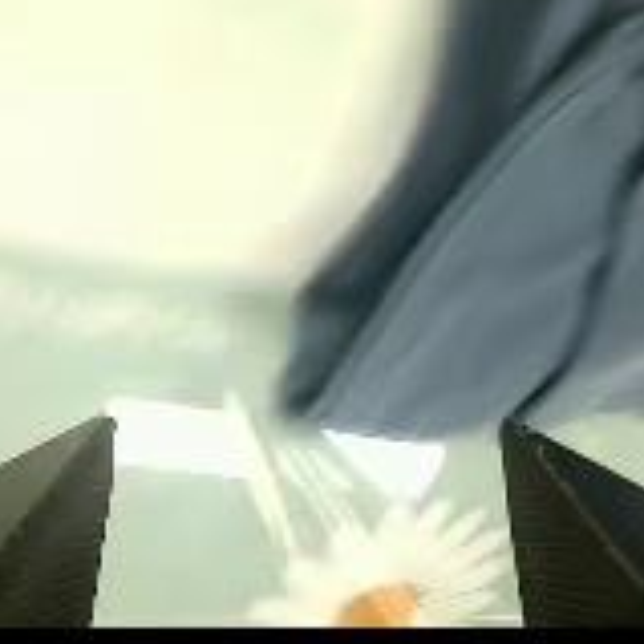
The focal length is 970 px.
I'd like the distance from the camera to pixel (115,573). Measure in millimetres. 306 millimetres
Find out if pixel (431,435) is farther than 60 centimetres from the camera no
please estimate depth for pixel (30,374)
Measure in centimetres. 25.2 centimetres
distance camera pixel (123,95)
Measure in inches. 8.7 inches
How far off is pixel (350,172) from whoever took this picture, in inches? 10.3 inches
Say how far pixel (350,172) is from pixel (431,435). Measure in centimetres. 11.4 centimetres
